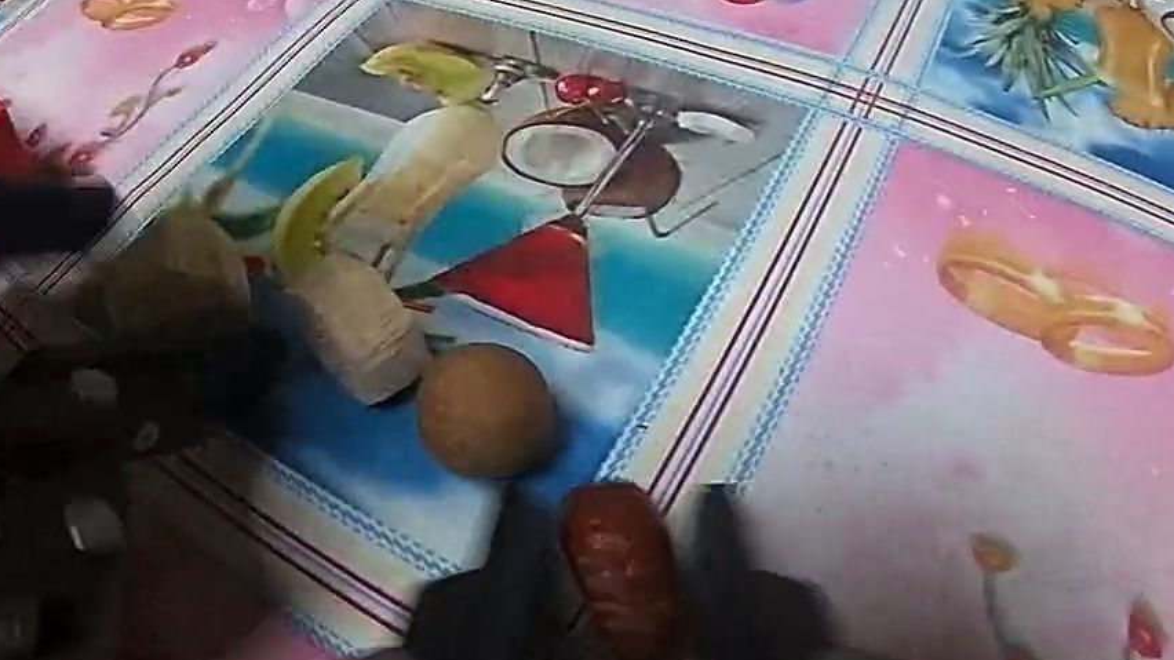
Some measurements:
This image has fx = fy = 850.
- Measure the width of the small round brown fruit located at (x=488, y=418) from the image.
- Approx. 21 mm.
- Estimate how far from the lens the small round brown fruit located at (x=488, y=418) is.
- Approx. 121 mm.
